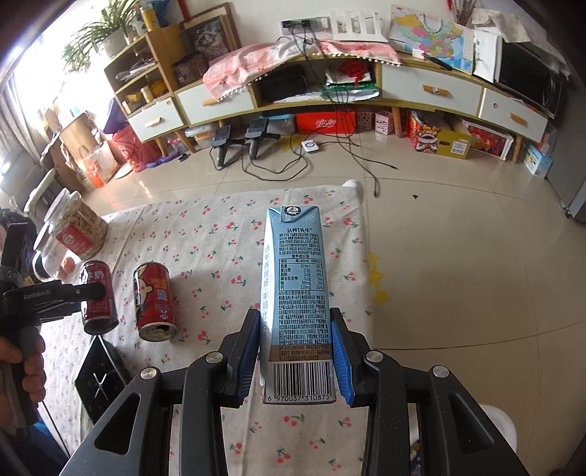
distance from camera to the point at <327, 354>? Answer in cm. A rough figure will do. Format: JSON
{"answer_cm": 9}
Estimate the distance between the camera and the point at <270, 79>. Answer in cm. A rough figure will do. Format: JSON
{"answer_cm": 78}
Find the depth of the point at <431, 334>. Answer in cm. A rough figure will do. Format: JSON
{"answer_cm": 46}
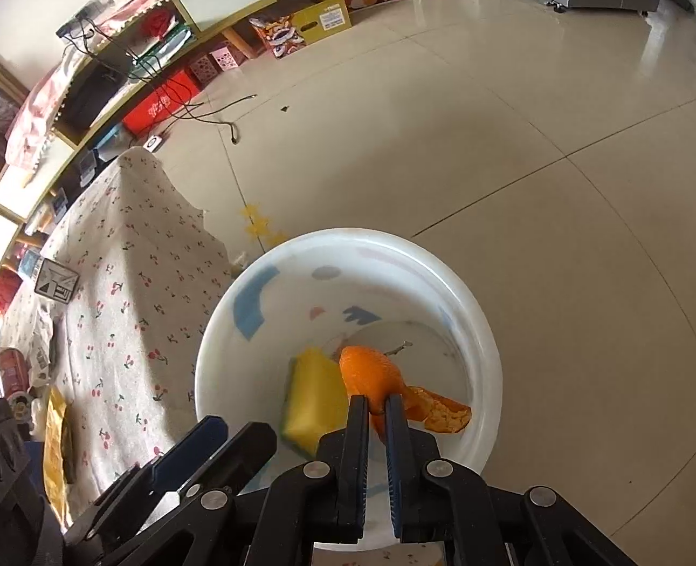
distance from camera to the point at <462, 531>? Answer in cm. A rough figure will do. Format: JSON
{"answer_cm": 5}
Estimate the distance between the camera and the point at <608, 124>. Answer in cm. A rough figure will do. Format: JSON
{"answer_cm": 52}
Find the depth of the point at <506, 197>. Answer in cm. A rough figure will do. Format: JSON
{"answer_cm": 52}
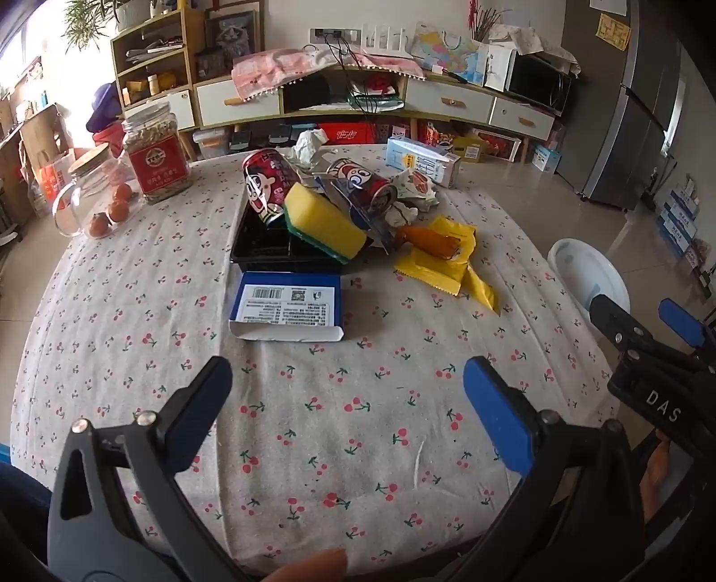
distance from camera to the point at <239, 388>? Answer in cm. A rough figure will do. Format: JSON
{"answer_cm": 19}
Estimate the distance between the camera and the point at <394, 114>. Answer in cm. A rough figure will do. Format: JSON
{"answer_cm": 109}
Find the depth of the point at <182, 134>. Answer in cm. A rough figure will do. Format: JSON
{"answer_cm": 100}
